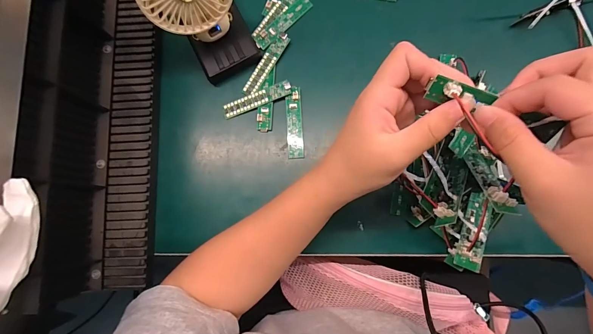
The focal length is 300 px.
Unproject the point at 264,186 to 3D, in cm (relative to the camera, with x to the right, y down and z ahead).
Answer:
(-3.7, 2.2, 34.0)

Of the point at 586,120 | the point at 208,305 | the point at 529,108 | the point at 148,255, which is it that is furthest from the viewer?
the point at 148,255

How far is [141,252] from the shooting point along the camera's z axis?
0.317 metres

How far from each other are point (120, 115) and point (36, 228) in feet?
0.608

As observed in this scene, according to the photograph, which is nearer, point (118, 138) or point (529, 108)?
point (529, 108)

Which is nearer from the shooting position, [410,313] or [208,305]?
[208,305]

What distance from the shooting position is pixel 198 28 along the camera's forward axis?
31.0 centimetres

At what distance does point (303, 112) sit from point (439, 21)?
0.638 ft

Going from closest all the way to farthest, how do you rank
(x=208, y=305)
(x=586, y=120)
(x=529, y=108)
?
1. (x=586, y=120)
2. (x=529, y=108)
3. (x=208, y=305)

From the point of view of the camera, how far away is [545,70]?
170 mm

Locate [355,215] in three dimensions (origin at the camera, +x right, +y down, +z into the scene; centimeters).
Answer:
(6.4, 5.2, 32.1)

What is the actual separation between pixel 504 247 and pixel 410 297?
0.108 metres

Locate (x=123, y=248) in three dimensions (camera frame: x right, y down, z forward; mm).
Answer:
(-185, 88, 321)

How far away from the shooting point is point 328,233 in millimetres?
319

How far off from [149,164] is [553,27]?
1.557ft

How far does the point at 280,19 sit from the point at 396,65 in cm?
22.6

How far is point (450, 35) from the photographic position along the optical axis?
0.351m

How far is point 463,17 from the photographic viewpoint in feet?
1.151

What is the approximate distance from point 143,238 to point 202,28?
23.1 cm

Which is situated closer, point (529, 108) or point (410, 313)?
point (529, 108)

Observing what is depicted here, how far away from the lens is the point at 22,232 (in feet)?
0.600

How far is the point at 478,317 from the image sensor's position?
0.376 metres

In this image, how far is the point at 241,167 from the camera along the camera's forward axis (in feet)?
1.120
